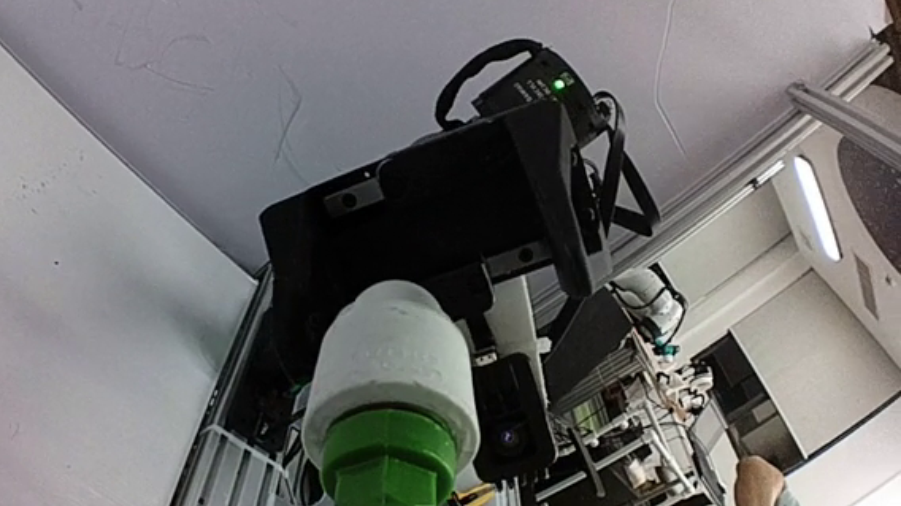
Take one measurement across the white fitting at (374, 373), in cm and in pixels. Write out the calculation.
Physical size ≈ 3.2 cm
Opposite edges: (316, 372), (470, 377)
Size in the image = √((470 − 316)² + (377 − 372)²) = 154 px
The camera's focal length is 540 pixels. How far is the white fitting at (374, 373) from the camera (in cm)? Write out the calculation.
Depth = focal length × physical size / size in the image = 540 × 3.2 / 154 = 11.2 cm
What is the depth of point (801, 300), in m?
4.48
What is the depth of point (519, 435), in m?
0.21
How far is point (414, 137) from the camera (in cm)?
64.1
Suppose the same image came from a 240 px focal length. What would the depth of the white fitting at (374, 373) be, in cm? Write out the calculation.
Depth = focal length × physical size / size in the image = 240 × 3.2 / 154 = 5.0 cm
